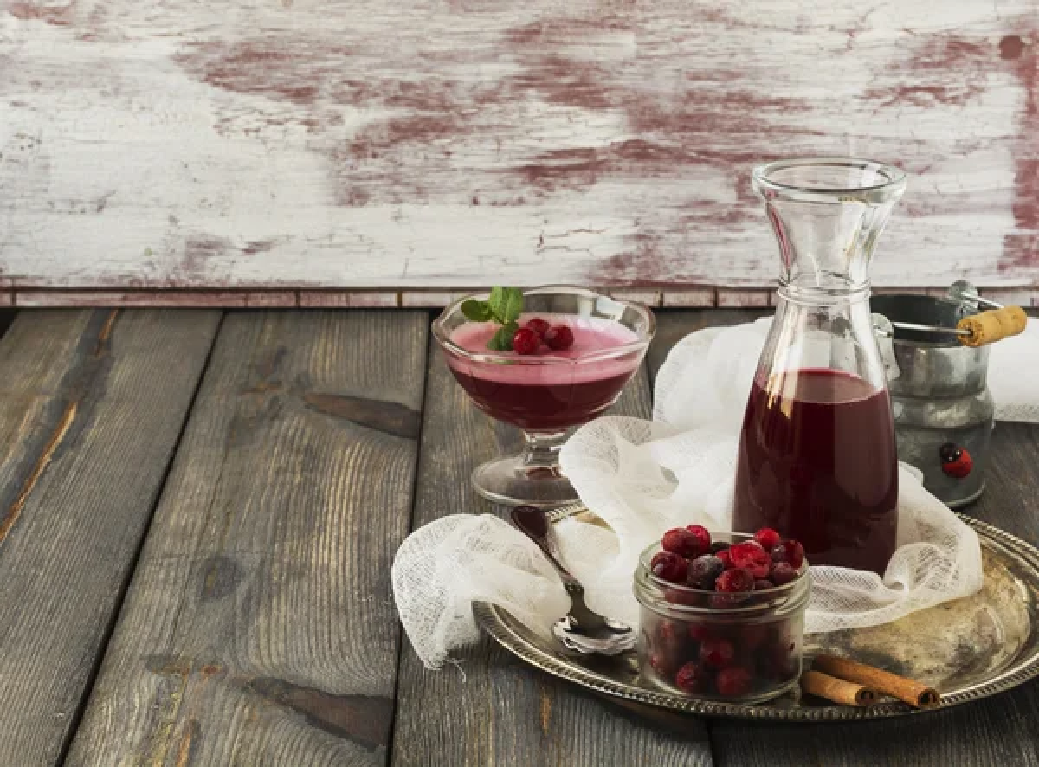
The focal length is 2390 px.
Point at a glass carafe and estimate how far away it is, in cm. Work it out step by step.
Position in the image: (821, 369)
Endpoints: (821, 563), (825, 158)
Size in pixels = sqrt((825 - 821)**2 + (563 - 158)**2) = 405 px
Real size ~ 18.3 cm
Distance = focal length * real size / size in pixels = 2390 * 18.3 / 405 = 108.0 cm
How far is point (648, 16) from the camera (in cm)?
158.3
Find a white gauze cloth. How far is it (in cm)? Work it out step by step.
Position in the image: (684, 496)
Endpoints: (393, 568), (1038, 418)
Size in pixels = sqrt((1038 - 393)**2 + (568 - 418)**2) = 662 px
Real size ~ 31.0 cm
Distance = focal length * real size / size in pixels = 2390 * 31.0 / 662 = 111.9 cm
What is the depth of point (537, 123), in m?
1.61
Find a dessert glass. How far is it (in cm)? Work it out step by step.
Position in the image: (546, 383)
Endpoints: (480, 494), (600, 295)
Size in pixels = sqrt((600 - 480)**2 + (494 - 295)**2) = 232 px
Real size ~ 12.2 cm
Distance = focal length * real size / size in pixels = 2390 * 12.2 / 232 = 125.7 cm
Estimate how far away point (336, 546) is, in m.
1.19
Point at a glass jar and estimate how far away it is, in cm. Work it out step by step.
Position in the image: (721, 636)
Endpoints: (639, 624), (802, 646)
Size in pixels = sqrt((802 - 639)**2 + (646 - 624)**2) = 164 px
Real size ~ 6.8 cm
Distance = focal length * real size / size in pixels = 2390 * 6.8 / 164 = 99.1 cm
